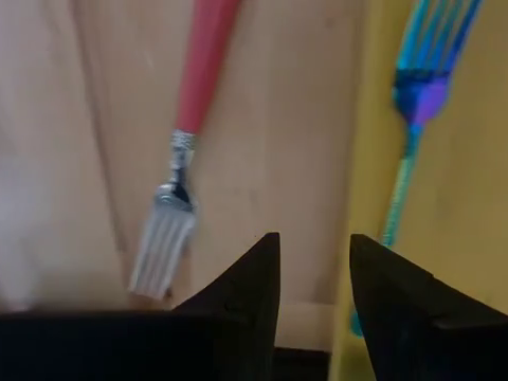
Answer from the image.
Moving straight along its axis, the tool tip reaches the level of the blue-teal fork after 2.9 in.
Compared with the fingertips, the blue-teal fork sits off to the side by 2.2 in to the right.
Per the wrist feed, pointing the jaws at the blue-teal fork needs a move up.
